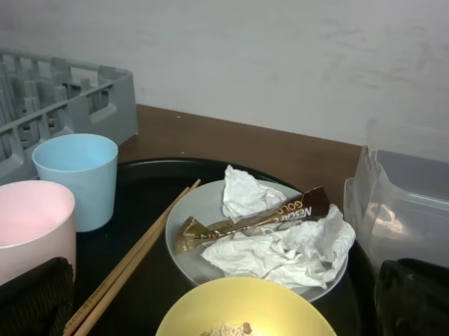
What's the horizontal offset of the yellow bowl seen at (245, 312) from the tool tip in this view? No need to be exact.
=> Right by 17 mm
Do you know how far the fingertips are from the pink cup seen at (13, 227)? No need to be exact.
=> 233 mm
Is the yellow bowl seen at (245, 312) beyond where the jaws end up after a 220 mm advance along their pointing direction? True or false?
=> False
